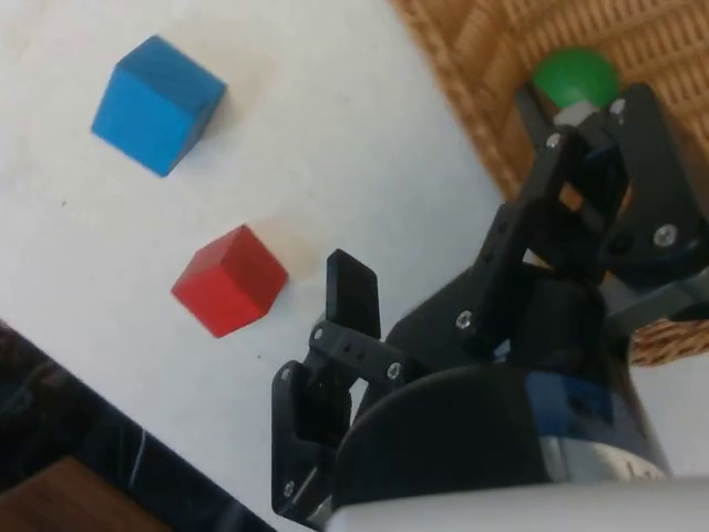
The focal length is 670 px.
<question>What's the z-distance of the green ball from the camera?
a. 76.2 cm b. 48.4 cm c. 30.7 cm</question>
<answer>c</answer>
<question>Grasp planning: width of the red cube at pixel column 233, row 282?
a. 3.7 cm b. 6.6 cm</question>
<answer>b</answer>
<question>Give the depth of the basket relative to the camera.
a. 21.2 cm b. 31.9 cm</question>
<answer>b</answer>
